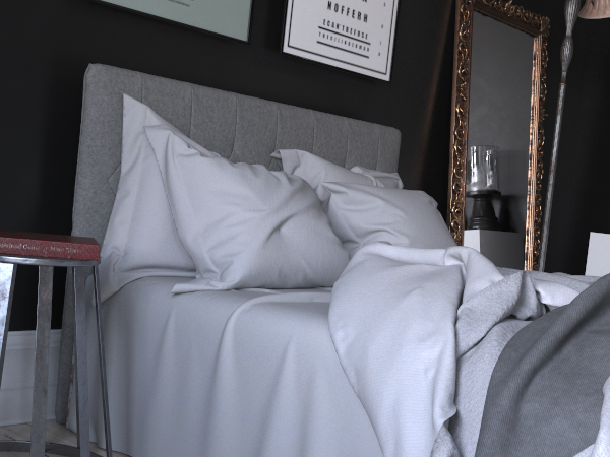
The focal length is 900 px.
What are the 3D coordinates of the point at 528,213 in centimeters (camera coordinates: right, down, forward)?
(139, -9, 552)

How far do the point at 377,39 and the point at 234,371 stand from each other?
231 centimetres

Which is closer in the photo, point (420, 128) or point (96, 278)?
point (96, 278)

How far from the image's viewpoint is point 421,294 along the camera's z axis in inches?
92.7

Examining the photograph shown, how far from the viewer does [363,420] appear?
231 cm

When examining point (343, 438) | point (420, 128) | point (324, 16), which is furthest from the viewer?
point (420, 128)

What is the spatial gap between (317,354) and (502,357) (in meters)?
0.60

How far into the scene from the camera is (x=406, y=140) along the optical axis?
4.77 metres

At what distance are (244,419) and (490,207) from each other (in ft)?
9.67

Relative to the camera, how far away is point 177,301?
9.41 ft

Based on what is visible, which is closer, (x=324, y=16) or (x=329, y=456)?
(x=329, y=456)

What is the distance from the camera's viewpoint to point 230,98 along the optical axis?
367cm

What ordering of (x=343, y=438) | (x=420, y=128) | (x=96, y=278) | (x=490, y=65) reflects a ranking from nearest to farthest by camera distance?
(x=343, y=438) → (x=96, y=278) → (x=420, y=128) → (x=490, y=65)

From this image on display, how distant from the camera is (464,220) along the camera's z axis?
16.2 feet

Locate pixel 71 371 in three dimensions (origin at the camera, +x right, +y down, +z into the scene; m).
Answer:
(-0.82, 0.50, 3.24)

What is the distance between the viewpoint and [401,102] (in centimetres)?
470

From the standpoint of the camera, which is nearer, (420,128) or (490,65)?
(420,128)

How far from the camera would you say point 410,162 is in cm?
481

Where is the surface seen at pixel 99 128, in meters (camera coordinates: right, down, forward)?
(-0.72, -0.35, 3.24)

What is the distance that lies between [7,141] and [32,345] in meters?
0.73

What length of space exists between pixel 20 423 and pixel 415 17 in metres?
2.80

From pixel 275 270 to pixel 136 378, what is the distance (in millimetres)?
568

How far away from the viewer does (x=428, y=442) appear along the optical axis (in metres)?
1.95
